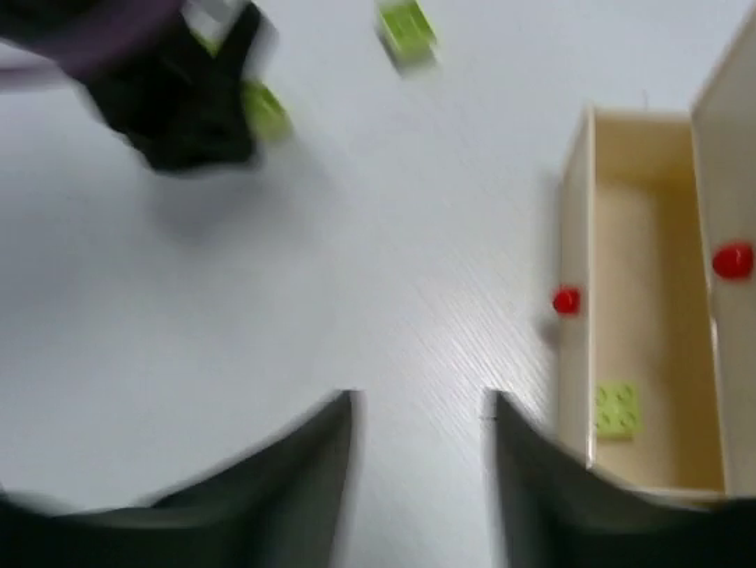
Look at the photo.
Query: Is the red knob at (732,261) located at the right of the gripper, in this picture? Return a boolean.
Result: true
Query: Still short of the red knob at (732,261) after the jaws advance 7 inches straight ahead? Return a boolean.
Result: false
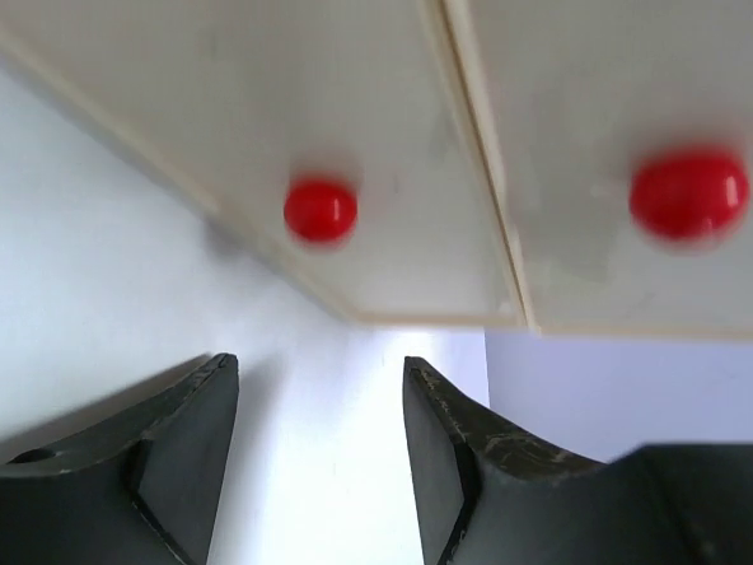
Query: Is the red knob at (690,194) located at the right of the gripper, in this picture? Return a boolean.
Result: true
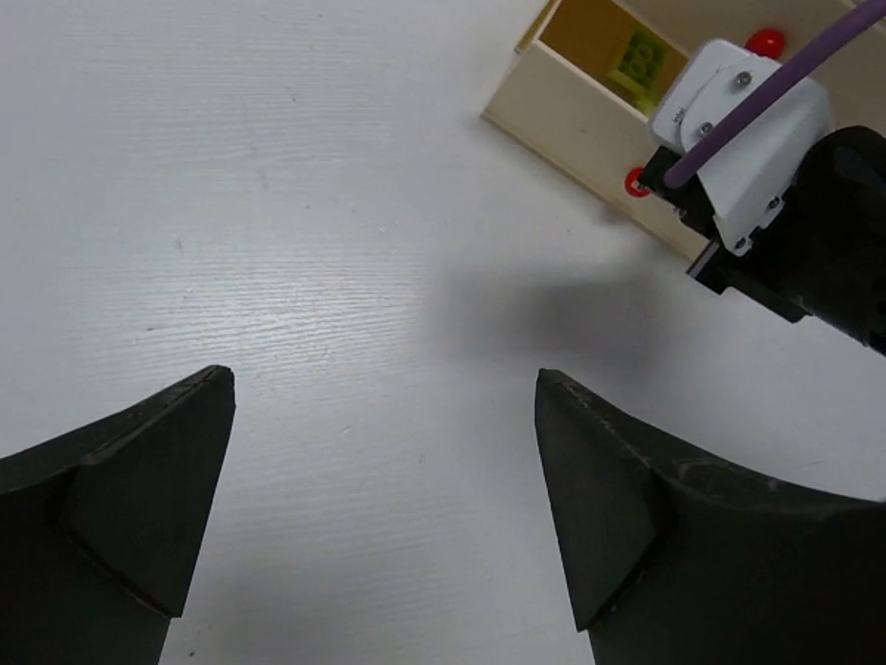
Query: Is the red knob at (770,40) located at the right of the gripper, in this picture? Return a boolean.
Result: true
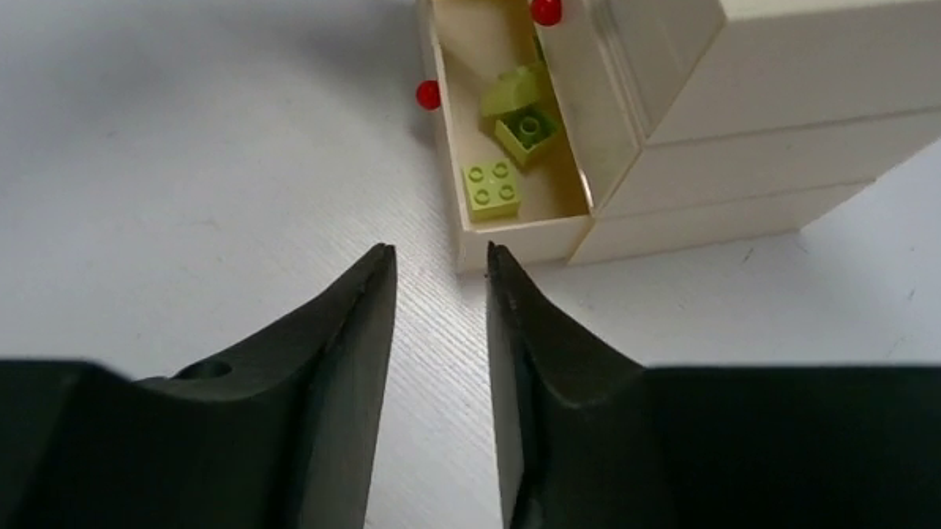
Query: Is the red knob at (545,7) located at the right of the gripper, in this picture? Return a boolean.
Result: true
